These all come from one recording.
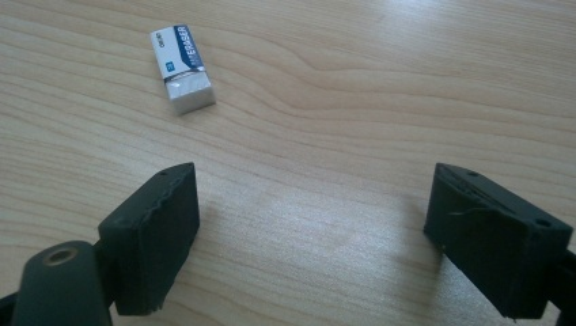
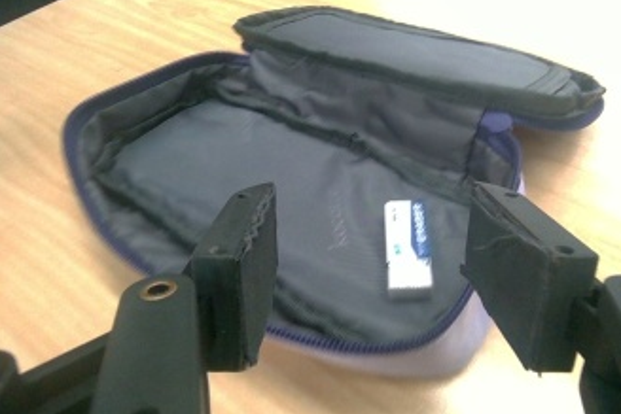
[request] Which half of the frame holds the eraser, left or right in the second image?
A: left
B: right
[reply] B
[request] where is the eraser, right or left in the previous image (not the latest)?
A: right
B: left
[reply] B
